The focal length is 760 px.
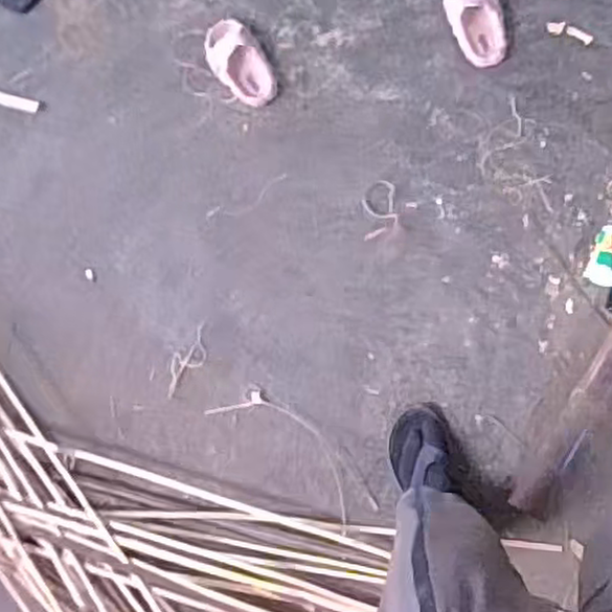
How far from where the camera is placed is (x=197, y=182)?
1.578m

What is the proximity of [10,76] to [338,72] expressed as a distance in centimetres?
68.7

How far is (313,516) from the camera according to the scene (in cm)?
144.6

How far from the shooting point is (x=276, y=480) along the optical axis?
146.7 cm

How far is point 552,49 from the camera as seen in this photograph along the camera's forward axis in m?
1.488

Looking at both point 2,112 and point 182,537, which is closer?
point 182,537

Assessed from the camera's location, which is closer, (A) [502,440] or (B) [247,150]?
(A) [502,440]

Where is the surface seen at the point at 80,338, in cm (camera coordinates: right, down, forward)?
(-44.3, 6.9, 157.4)

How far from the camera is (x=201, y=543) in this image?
1456mm

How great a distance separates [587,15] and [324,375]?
87.6 centimetres

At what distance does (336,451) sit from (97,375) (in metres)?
0.496

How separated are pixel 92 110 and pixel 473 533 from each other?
123.5 centimetres

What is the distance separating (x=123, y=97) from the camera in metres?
1.635

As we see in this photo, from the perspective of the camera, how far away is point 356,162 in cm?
151.6

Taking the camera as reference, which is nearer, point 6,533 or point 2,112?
point 6,533

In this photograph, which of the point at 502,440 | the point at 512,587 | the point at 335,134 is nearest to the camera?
the point at 512,587

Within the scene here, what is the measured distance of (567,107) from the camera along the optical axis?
1.463 meters

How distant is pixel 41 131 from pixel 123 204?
9.25 inches

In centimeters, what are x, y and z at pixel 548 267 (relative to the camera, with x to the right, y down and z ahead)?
(46.8, -7.5, 142.3)

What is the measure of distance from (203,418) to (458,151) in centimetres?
72.7

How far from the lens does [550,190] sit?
1.445 m

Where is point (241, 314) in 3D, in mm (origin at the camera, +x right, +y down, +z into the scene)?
(-124, 19, 1524)

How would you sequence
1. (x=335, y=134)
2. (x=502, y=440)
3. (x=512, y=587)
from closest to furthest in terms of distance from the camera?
(x=512, y=587), (x=502, y=440), (x=335, y=134)
